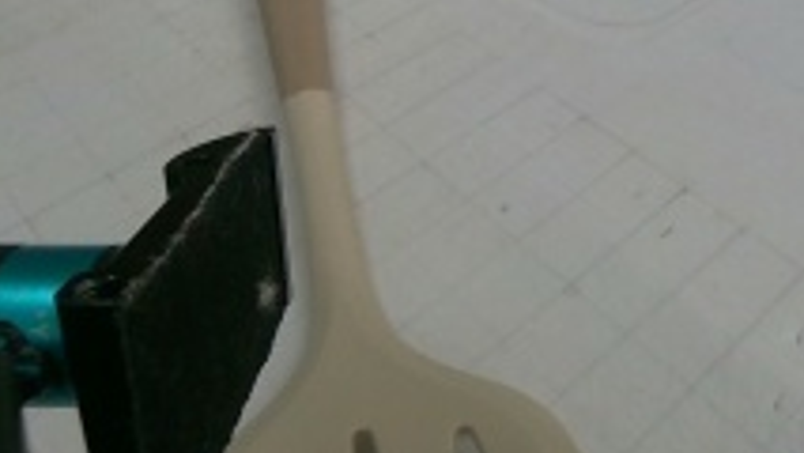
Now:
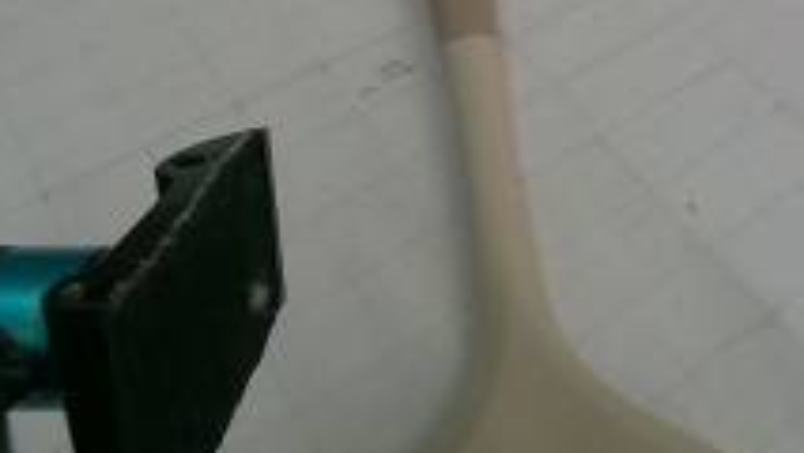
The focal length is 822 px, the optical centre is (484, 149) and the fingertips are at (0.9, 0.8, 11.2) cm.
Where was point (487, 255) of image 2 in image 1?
[318, 266]
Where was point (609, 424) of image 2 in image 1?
[410, 375]
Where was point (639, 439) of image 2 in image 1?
[434, 382]
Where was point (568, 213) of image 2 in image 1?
[395, 225]
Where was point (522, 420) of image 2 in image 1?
[336, 382]
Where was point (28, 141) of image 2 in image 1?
out of view
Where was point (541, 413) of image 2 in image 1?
[353, 375]
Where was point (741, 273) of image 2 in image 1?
[546, 255]
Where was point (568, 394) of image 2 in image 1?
[377, 358]
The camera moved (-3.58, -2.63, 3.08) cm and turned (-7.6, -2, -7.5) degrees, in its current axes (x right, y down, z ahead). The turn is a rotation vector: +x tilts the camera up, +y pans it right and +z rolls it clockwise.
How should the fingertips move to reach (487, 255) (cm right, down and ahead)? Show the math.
Same point in image 1: (318, 266)
Lens distortion: small
Without the rotation = (318, 266) rotated by (7.6, 2, 7.5) degrees = (342, 136)
Disparity in x = 342 - 487 = -145 px
Pixels from centre = 342 - 484 = -142 px
Depth = (focal length × move right - pixels from centre × move ahead) / disparity = (822 × (-3.58) - (-142) × 3.08) / (-145) = (-2942.76 - (-437.36)) / (-145) = -2505.4 / (-145) = 17.3 cm
Right of the camera = (x - centre x) × depth / focal length = (487 - 484) × 17.3 / 822 = 0.1 cm
Down from the camera = (y - centre y) × depth / focal length = (255 - 149) × 17.3 / 822 = 2.2 cm
From the fingertips = (right, down, depth) - fingertips = (0.1, 2.2, 17.3) - (0.9, 0.8, 11.2) = (-0.8, 1.4, 6.1) cm
Would closing now pinch that exact spot? no
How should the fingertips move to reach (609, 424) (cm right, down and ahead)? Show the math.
Same point in image 1: (410, 375)
Lens distortion: small
Without the rotation = (410, 375) rotated by (7.6, 2, 7.5) degrees = (419, 252)
Disparity in x = 419 - 609 = -190 px
Pixels from centre = 419 - 484 = -65 px
Depth = (focal length × move right - pixels from centre × move ahead) / disparity = (822 × (-3.58) - (-65) × 3.08) / (-190) = (-2942.76 - (-200.2)) / (-190) = -2742.56 / (-190) = 14.4 cm
Right of the camera = (x - centre x) × depth / focal length = (609 - 484) × 14.4 / 822 = 2.2 cm
Down from the camera = (y - centre y) × depth / focal length = (424 - 149) × 14.4 / 822 = 4.8 cm
From the fingertips = (right, down, depth) - fingertips = (2.2, 4.8, 14.4) - (0.9, 0.8, 11.2) = (1.3, 4.0, 3.2) cm
Would closing now pinch that exact spot? no
